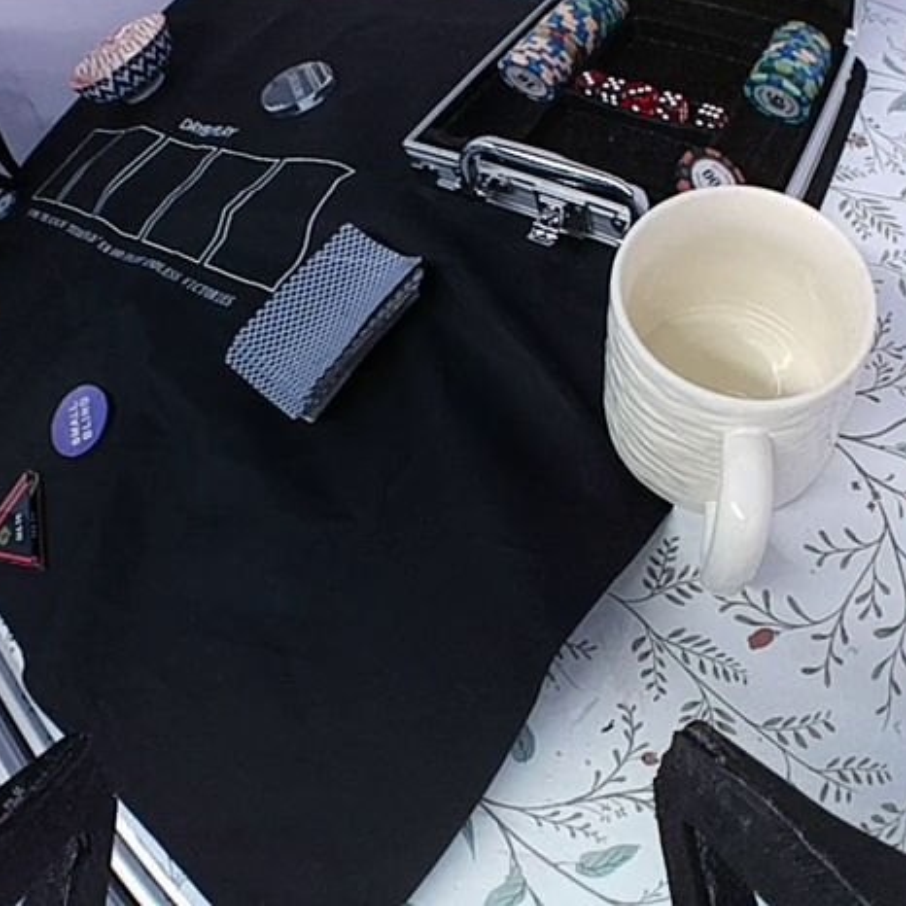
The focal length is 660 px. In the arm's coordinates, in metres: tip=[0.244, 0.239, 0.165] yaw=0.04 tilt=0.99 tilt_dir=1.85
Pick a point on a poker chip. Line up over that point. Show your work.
Poker chip: at (704, 168)
Spot straight below the gripper: (529, 767)
Offset right in the picture: about 0.127 m
Offset up in the picture: about 0.247 m
Picture right, in the arm's axes = (cos(yaw), sin(yaw)) = (cos(0.04), sin(0.04)) = (0.999, 0.040)
Picture up, in the arm's axes = (-sin(yaw), cos(yaw)) = (-0.040, 0.999)
Move = offset right * picture right + offset up * picture up = 0.127 * (0.999, 0.040) + 0.247 * (-0.040, 0.999) = (0.117, 0.252) m
New position = tip + move = (0.244, 0.239) + (0.117, 0.252) = (0.361, 0.491) m
Distance to move = sqrt(0.117^2 + 0.252^2) = 0.278 m
Lined up before the move (within 0.02 m)? 0.278 >= 0.02, so no
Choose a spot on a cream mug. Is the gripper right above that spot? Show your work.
Cream mug: at (743, 294)
Spot straight below the gripper: (529, 767)
Offset right in the picture: about 0.115 m
Offset up in the picture: about 0.162 m
Picture right, in the arm's axes = (cos(yaw), sin(yaw)) = (cos(0.04), sin(0.04)) = (0.999, 0.040)
Picture up, in the arm's axes = (-sin(yaw), cos(yaw)) = (-0.040, 0.999)
Move = offset right * picture right + offset up * picture up = 0.115 * (0.999, 0.040) + 0.162 * (-0.040, 0.999) = (0.108, 0.166) m
New position = tip + move = (0.244, 0.239) + (0.108, 0.166) = (0.352, 0.405) m
Distance to move = sqrt(0.108^2 + 0.166^2) = 0.198 m
Lined up (within 0.02 m)? 0.198 >= 0.02, so no
